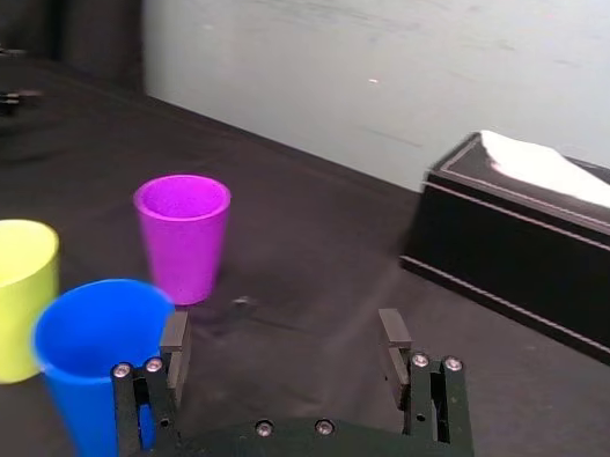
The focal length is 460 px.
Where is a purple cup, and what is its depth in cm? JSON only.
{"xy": [183, 208], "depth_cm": 35.5}
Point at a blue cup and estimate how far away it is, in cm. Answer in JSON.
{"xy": [103, 324], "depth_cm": 24.4}
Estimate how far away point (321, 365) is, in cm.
29.9
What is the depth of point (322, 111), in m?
0.868
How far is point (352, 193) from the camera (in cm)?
50.9
